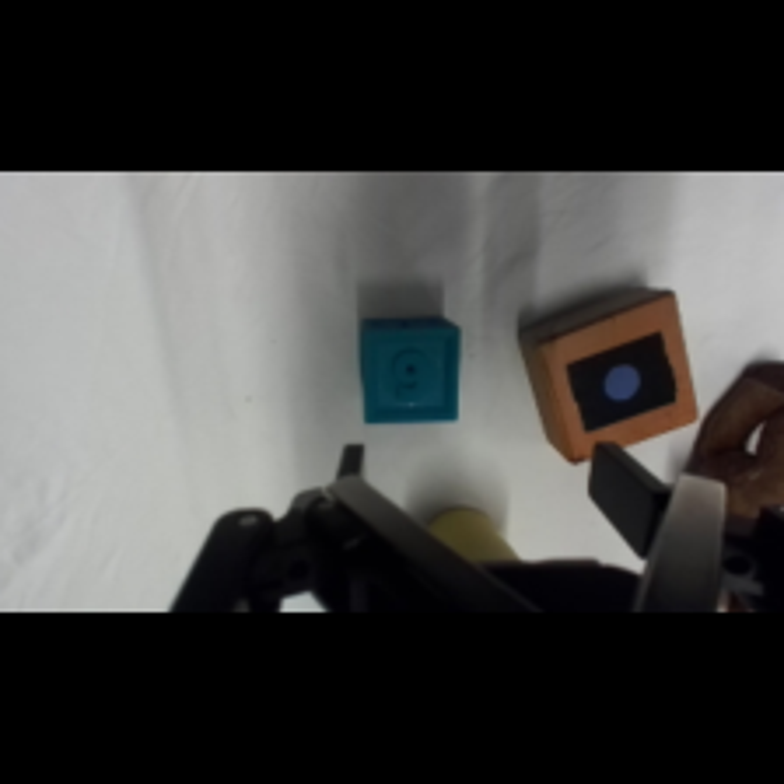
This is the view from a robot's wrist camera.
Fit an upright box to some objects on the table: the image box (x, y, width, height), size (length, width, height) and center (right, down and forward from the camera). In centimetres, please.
1. orange wooden block: [522, 290, 174, 172], [9.2, 9.1, 3.8], [13.8, -1.2, 27.9] cm

